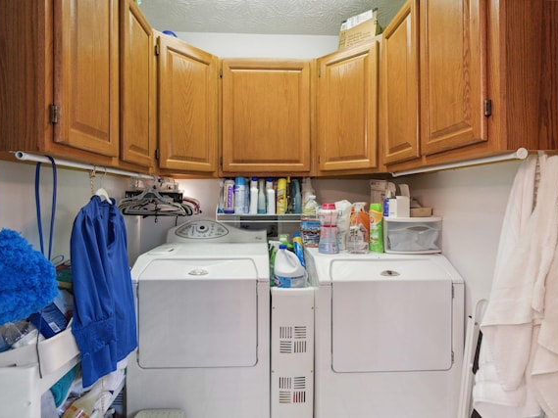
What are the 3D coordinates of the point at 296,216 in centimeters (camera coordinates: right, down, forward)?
(13, 6, 224)

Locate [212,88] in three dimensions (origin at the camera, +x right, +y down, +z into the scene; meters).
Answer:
(-0.44, -0.79, 2.00)

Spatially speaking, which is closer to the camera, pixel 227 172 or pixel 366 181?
pixel 227 172

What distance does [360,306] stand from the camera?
154cm

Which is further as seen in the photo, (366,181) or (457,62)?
(366,181)

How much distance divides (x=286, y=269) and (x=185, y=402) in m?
0.83

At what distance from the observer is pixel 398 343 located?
154cm

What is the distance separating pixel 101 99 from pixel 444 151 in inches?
54.3

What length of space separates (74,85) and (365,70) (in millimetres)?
1567

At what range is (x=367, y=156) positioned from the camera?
6.21 feet

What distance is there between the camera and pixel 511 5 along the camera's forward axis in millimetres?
979

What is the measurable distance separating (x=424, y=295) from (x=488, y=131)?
0.87 metres

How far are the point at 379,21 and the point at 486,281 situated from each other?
75.2 inches

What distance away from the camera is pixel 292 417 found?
1574 mm

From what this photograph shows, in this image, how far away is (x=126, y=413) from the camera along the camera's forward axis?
151 centimetres

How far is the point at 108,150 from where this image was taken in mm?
1223

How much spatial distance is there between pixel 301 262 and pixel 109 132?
48.2 inches

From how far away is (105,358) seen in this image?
3.56 ft

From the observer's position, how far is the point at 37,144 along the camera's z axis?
882 mm

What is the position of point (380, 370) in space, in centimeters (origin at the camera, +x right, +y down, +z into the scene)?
(50, 80, 153)

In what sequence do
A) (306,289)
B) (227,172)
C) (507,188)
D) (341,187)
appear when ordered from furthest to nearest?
1. (341,187)
2. (227,172)
3. (306,289)
4. (507,188)

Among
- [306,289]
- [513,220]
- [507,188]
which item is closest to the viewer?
[513,220]

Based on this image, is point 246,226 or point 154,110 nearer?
point 154,110
